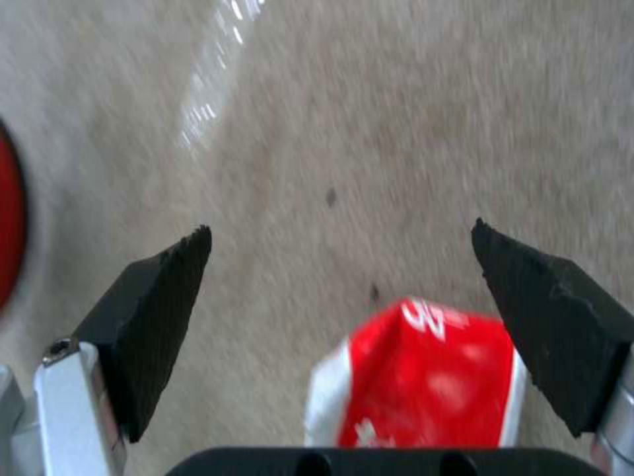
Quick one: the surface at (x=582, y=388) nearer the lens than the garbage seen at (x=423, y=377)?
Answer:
yes
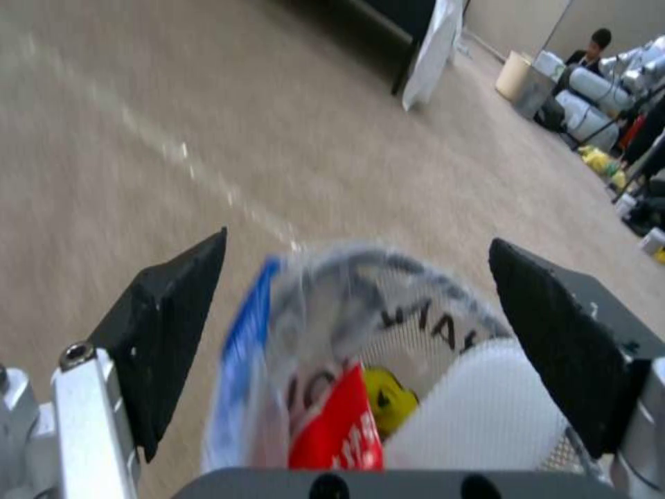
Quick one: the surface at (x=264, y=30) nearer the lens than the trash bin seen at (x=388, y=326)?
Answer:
no
